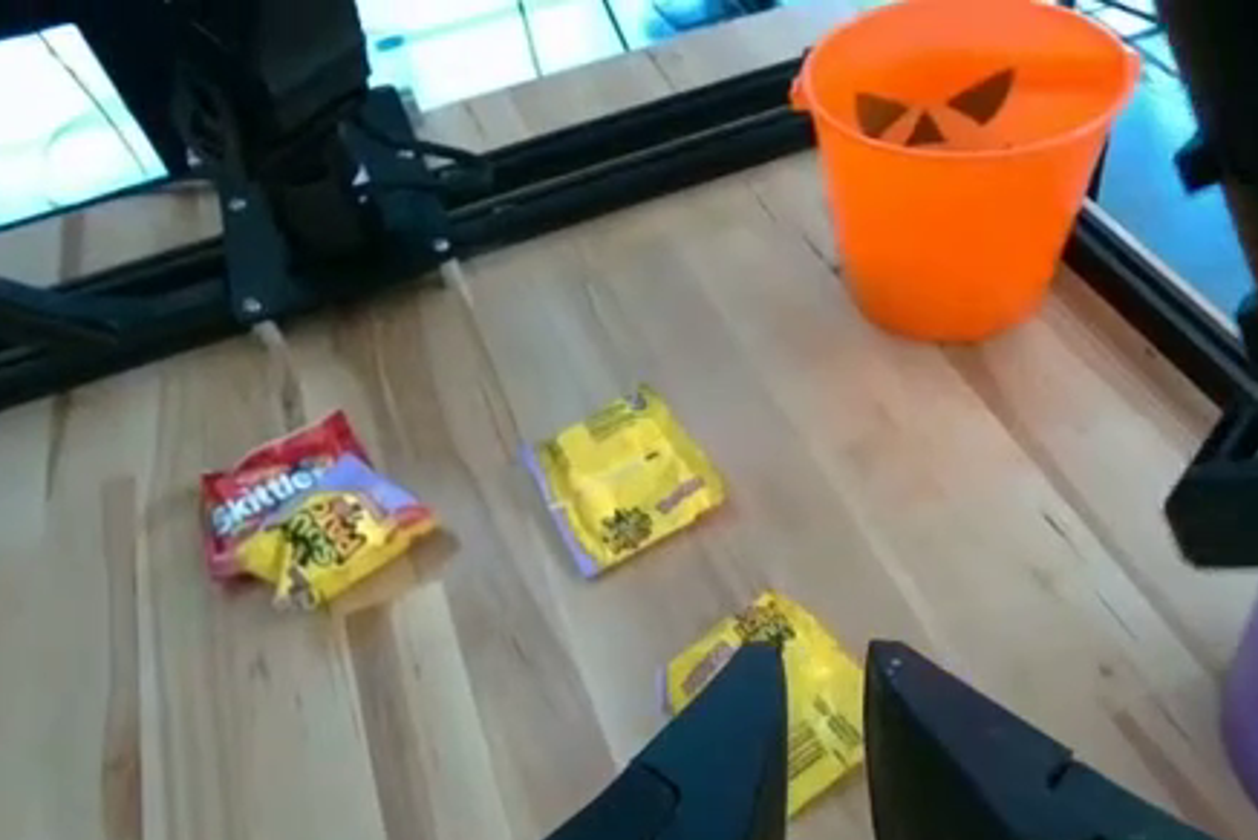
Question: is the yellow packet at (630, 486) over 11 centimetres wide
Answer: no

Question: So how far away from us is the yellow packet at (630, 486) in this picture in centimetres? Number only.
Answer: 42.8

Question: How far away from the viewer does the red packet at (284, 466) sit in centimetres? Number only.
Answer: 44.6

